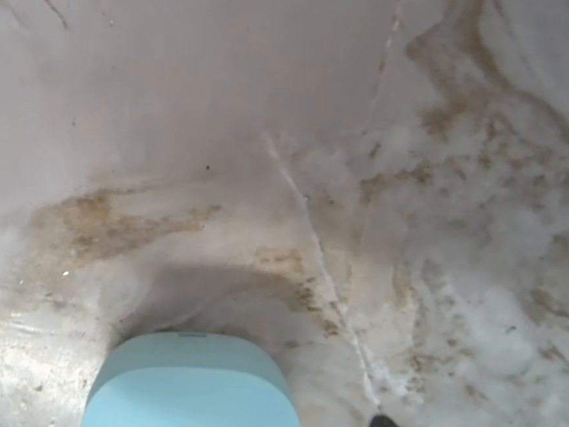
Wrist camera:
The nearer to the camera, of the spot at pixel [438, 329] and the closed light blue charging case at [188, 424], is the closed light blue charging case at [188, 424].
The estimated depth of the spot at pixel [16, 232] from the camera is 12 cm.
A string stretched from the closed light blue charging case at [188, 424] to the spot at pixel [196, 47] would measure 9 cm.
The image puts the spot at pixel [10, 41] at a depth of 11 cm.
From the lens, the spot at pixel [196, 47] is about 12 cm away.
